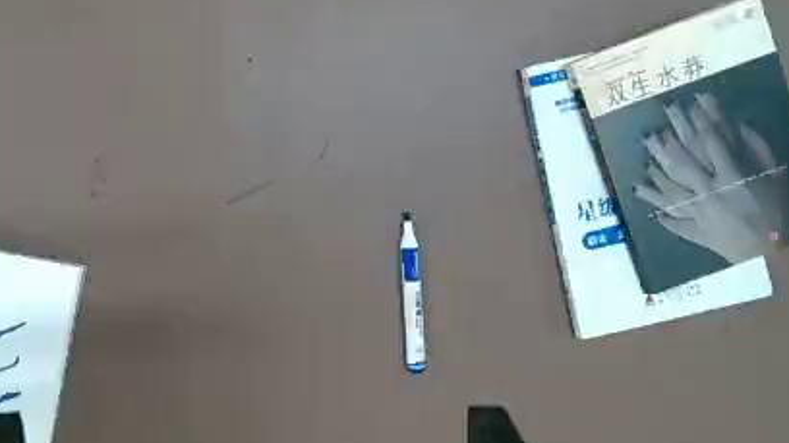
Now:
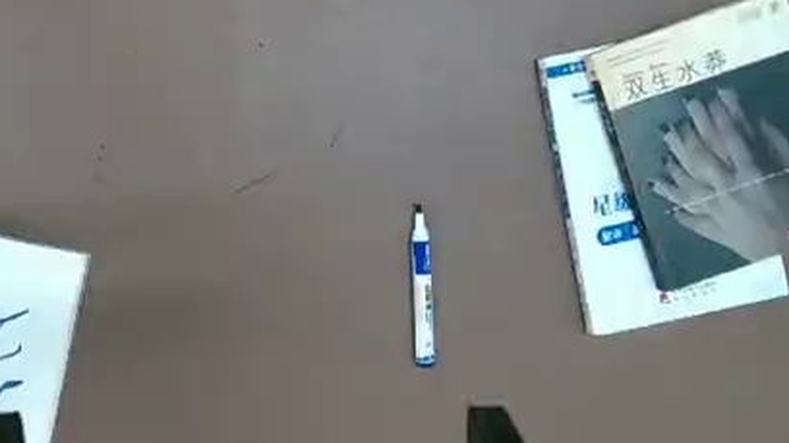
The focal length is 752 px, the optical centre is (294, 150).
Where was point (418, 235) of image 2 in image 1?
[407, 242]
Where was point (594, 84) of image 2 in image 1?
[576, 91]
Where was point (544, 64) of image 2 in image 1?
[527, 74]
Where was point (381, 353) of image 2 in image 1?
[373, 360]
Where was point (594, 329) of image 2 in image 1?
[582, 333]
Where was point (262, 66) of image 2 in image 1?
[251, 80]
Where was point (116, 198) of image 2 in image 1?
[111, 211]
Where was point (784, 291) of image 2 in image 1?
[768, 291]
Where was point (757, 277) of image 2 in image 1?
[741, 278]
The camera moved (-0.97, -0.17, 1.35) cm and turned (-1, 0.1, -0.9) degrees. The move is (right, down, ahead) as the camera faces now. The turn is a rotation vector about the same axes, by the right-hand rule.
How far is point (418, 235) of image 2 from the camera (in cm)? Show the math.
In image 1: (407, 242)
Lens distortion: small
Corrected for the turn = (407, 242) rotated by (1, -0.1, 0.9) degrees = (404, 230)
Shift in x = 404 − 418 = -14 px
Pixels from centre = 404 − 294 = 110 px
Depth = (focal length × move right − pixels from centre × move ahead) / shift = (752 × (-0.97) − 110 × 1.35) / (-14) = (-729.44 − 148.5) / (-14) = -877.94 / (-14) = 62.7 cm
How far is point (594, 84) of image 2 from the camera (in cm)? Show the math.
In image 1: (576, 91)
Lens distortion: small
Corrected for the turn = (576, 91) rotated by (1, -0.1, 0.9) degrees = (576, 82)
Shift in x = 576 − 594 = -18 px
Pixels from centre = 576 − 294 = 282 px
Depth = (focal length × move right − pixels from centre × move ahead) / shift = (752 × (-0.97) − 282 × 1.35) / (-18) = (-729.44 − 380.7) / (-18) = -1110.14 / (-18) = 61.7 cm
